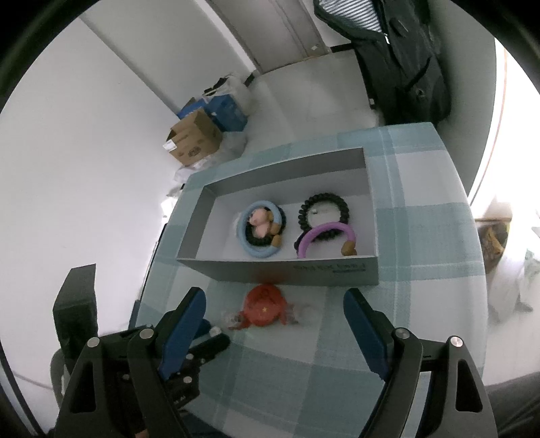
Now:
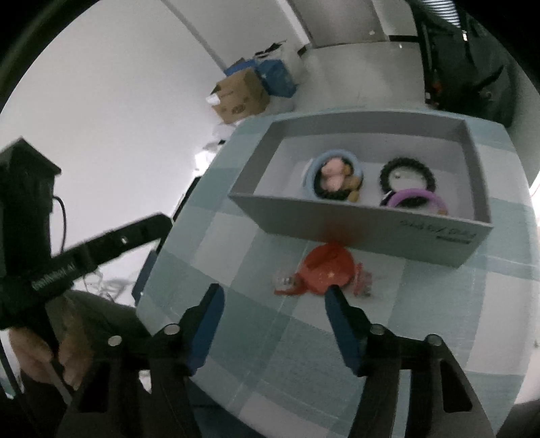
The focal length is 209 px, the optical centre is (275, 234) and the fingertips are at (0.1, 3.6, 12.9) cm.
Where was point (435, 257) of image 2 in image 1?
[348, 282]
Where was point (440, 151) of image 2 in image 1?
[351, 179]
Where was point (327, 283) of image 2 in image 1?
[264, 317]
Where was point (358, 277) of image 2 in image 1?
[284, 310]
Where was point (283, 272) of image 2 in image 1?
[229, 313]
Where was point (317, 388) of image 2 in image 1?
[274, 401]
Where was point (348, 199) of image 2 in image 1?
[271, 244]
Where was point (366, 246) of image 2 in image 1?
[291, 282]
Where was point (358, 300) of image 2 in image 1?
[289, 327]
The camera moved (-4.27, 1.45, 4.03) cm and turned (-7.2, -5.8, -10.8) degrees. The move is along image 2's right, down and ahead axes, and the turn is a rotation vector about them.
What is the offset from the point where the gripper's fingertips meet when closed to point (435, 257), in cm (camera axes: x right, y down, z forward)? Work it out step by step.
Match in image 1: (348, 282)
Lens distortion: too large to triangulate
Estimated depth ≈ 11.2 cm
Right of the camera ≈ 11.1 cm
Down from the camera ≈ 1.6 cm
Offset = (right, down, depth) - fingertips = (11.1, 1.6, 11.2) - (0.1, 3.6, 12.9) = (11.0, -2.0, -1.7) cm
Between the fingers? no
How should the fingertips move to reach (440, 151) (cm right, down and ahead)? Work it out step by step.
Match in image 1: (351, 179)
Lens distortion: too large to triangulate
Estimated depth ≈ 12.6 cm
Right of the camera ≈ 14.1 cm
Down from the camera ≈ -7.1 cm
Offset = (right, down, depth) - fingertips = (14.1, -7.1, 12.6) - (0.1, 3.6, 12.9) = (14.0, -10.7, -0.3) cm
Between the fingers? no
